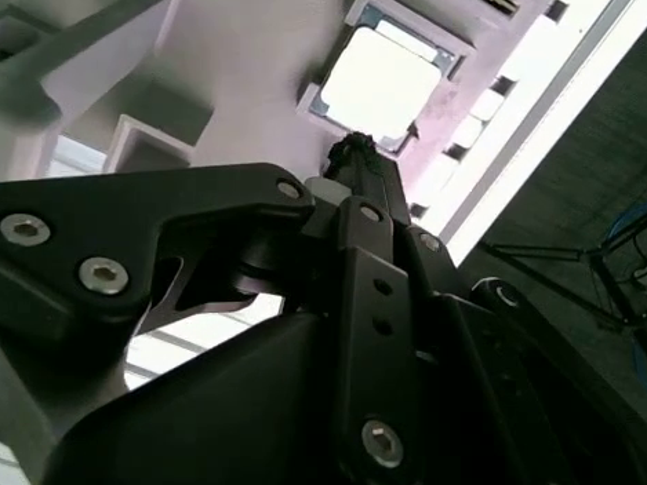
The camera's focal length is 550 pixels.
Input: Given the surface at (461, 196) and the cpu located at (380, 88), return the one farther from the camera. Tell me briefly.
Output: The more distant is the surface at (461, 196).
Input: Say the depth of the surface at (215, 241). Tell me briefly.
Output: Looks like 10.8 cm.
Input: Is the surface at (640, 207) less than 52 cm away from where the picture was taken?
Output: no
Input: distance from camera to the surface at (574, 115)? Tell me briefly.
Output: Estimated at 26.4 cm.
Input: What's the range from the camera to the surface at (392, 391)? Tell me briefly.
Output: Its depth is about 7.6 cm.
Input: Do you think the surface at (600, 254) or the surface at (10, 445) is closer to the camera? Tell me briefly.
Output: Going with the surface at (10, 445).
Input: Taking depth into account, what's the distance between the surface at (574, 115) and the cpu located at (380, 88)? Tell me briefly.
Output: Just about 10.2 cm.
